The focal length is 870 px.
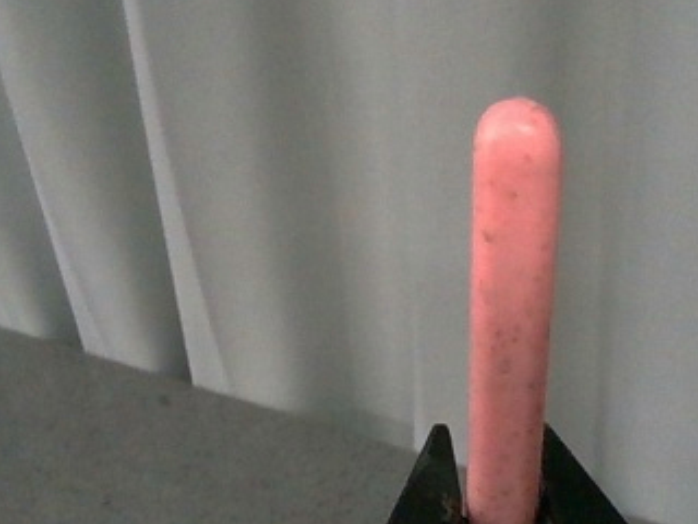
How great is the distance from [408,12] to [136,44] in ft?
0.604

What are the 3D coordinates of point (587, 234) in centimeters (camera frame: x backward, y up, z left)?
(-50.8, 1.6, -14.2)

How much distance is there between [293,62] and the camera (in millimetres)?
536

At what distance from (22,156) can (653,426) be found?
516 millimetres

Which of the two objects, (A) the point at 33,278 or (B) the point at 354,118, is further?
(A) the point at 33,278

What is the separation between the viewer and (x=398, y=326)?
0.611m

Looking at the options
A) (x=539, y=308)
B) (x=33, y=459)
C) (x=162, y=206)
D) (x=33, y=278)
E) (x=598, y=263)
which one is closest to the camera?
(x=539, y=308)

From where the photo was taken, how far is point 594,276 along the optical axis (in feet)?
1.697

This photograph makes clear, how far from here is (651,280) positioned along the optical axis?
47.6cm

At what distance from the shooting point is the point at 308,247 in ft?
2.021

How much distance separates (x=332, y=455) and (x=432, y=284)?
0.568 feet

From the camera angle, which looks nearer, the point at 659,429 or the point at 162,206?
the point at 659,429

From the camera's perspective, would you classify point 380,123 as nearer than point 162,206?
Yes

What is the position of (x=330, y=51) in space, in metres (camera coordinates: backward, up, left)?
(-0.530, 0.128, 0.011)

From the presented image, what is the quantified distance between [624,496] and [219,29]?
0.400 meters

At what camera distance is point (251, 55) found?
532 millimetres

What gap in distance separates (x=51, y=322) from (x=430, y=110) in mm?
463

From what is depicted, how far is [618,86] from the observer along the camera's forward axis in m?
0.449

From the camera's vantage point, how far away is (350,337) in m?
0.658

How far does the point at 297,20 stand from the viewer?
1.699ft

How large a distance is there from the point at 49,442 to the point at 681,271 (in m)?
0.497

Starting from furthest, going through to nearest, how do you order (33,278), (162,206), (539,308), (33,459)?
1. (33,278)
2. (33,459)
3. (162,206)
4. (539,308)

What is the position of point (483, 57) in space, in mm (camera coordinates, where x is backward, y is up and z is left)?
(-461, 109, -72)
